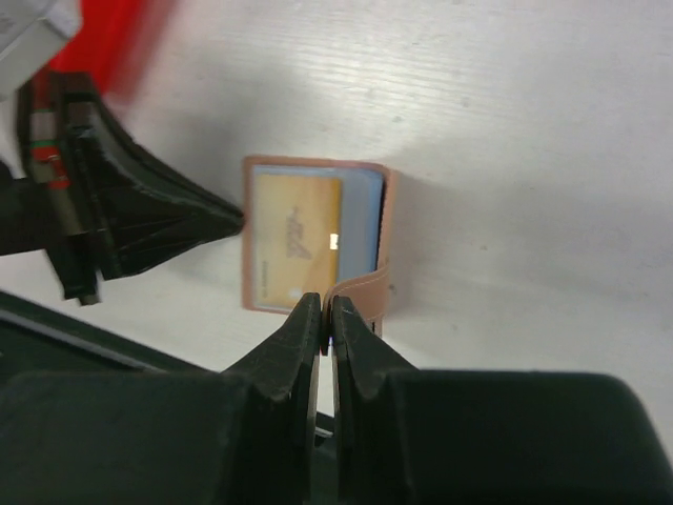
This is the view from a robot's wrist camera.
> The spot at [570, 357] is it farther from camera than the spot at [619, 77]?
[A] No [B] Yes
[B]
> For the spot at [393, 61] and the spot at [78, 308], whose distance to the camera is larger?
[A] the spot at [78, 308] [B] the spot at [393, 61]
[A]
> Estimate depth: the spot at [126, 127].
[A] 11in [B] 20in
[A]
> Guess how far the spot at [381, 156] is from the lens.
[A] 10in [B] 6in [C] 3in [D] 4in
[A]
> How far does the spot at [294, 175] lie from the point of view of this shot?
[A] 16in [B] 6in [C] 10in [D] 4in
[C]
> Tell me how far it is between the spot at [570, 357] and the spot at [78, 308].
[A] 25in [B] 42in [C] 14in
[C]
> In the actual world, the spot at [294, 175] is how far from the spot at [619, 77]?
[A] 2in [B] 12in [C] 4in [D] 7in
[D]
